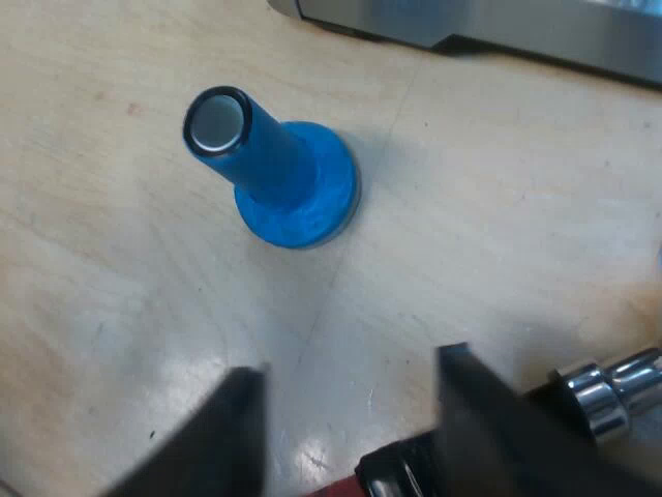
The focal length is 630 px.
Operator: Please tell me the depth of pixel column 553, row 371 as seen from the camera.
Robot: 20.6 cm
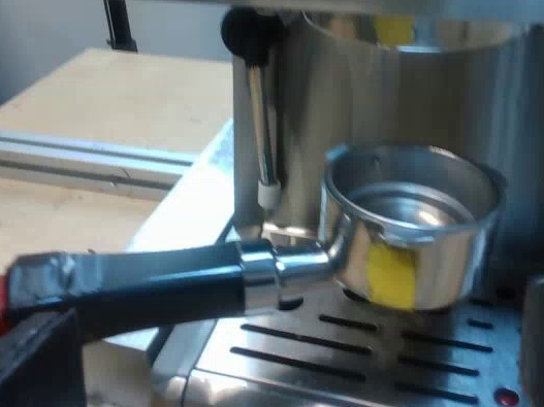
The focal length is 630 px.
Operator: Please tell me the depth of the slotted drip tray at column 387, row 352 as seen from the camera.
Robot: 29.8 cm
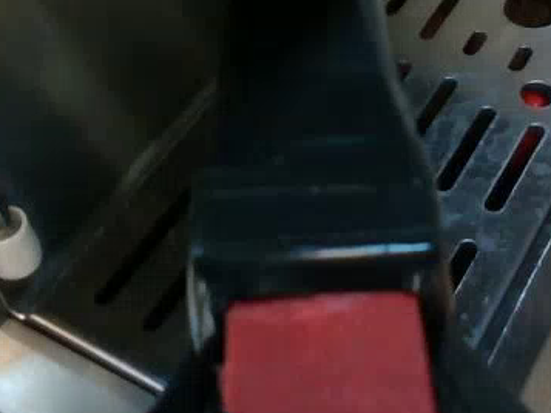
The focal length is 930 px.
Operator: Please tell me the depth of the handle at column 309, row 134 as seen from the camera.
Robot: 10.5 cm
